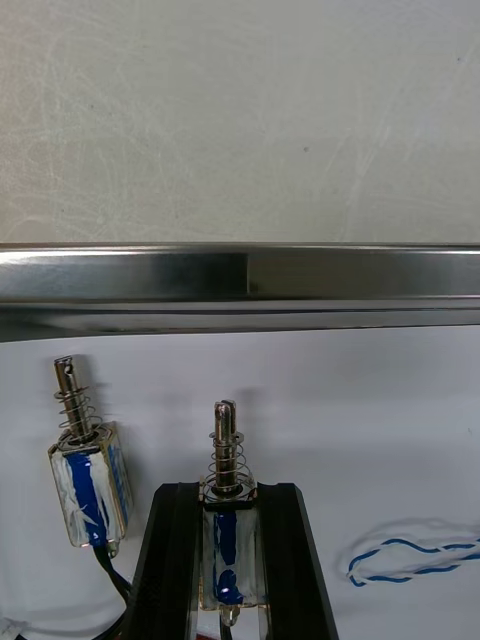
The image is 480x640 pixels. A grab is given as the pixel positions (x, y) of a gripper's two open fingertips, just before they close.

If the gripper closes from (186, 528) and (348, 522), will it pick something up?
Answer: No

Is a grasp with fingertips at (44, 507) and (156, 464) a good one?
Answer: Yes

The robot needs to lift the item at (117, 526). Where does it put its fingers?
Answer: [[32, 491], [161, 464]]

